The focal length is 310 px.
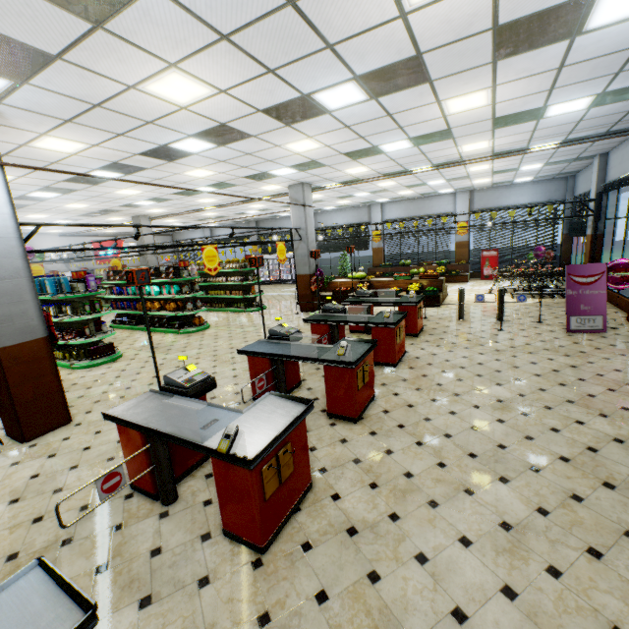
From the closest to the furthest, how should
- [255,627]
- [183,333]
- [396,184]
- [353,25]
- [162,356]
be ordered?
[255,627], [353,25], [162,356], [183,333], [396,184]

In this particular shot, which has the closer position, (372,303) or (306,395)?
(306,395)

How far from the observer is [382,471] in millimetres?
3686

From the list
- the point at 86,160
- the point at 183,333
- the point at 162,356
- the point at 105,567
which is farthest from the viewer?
the point at 183,333

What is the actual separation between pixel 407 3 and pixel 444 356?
5.95 metres

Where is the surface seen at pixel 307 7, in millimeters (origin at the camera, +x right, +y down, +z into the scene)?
(-75, -3124, 3199)

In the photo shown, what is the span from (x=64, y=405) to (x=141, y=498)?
2934 millimetres

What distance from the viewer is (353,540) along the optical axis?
2861 millimetres

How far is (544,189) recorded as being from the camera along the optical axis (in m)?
16.2

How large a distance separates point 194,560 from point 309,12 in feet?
17.9

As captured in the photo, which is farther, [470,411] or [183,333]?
[183,333]

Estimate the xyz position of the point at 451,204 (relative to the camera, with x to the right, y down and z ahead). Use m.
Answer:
(8.04, -6.42, 18.44)

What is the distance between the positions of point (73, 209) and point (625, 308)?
20.4 meters

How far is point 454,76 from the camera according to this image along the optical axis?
4836mm

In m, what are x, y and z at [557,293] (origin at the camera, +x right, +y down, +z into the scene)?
(9.00, -0.78, 11.64)

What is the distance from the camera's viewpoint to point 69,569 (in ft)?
9.21

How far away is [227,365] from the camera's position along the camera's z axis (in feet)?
25.0

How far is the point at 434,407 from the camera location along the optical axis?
4.97 metres

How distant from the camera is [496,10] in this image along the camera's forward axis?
3.47m

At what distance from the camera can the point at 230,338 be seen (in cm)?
998

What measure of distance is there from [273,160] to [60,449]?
7.82m

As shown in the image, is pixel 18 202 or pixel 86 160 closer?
pixel 86 160

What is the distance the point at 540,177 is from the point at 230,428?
18877 mm
